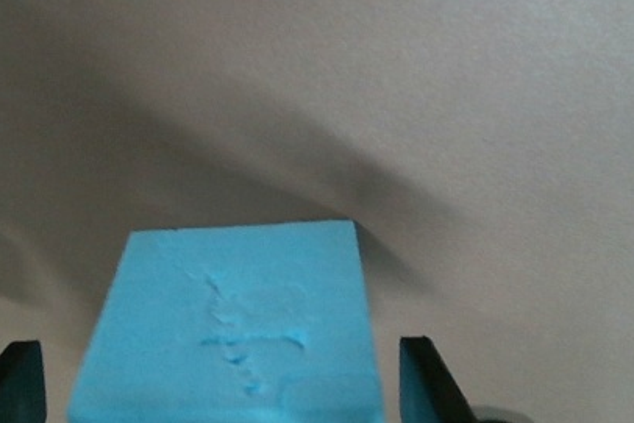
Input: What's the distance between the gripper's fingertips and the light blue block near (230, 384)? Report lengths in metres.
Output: 0.052 metres
